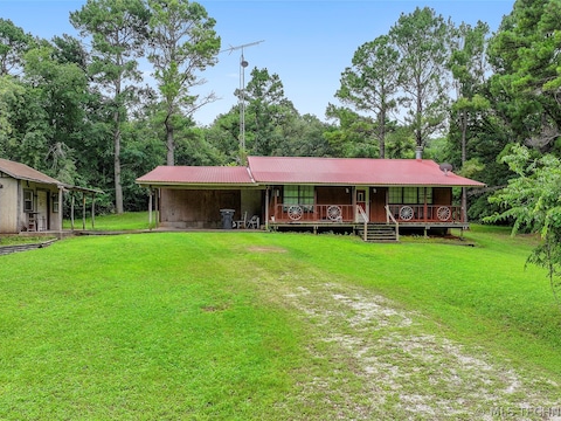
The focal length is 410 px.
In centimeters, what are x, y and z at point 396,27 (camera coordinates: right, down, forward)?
(900, -1413, 3145)

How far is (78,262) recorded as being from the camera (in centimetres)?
1108

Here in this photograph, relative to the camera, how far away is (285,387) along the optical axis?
4715 mm

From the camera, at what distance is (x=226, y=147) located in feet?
143

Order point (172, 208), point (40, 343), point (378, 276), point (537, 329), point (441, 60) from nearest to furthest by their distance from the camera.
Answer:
point (40, 343) → point (537, 329) → point (378, 276) → point (172, 208) → point (441, 60)

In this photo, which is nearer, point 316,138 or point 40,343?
point 40,343

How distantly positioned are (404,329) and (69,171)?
1170 inches

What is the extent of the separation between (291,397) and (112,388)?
2.06m

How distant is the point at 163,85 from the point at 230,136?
10.9 meters

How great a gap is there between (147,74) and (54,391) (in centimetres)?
3543

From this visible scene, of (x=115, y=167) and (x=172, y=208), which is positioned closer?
(x=172, y=208)

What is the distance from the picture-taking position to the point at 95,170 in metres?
35.2

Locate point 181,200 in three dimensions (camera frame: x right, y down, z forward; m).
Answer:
(-5.24, -0.53, 21.94)

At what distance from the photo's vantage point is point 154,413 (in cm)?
427

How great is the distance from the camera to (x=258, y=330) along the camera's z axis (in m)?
6.44

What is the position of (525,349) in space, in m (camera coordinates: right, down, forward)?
(3.72, 2.10, 6.12)

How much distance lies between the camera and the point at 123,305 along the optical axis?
7.59m

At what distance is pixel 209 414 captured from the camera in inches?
167

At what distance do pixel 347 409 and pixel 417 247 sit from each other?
43.4ft

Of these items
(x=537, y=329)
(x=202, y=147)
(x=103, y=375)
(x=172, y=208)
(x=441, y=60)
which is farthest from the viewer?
(x=202, y=147)

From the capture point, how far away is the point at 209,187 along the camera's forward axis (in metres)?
20.7

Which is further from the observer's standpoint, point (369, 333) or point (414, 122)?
point (414, 122)

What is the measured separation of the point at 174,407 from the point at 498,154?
2907 centimetres
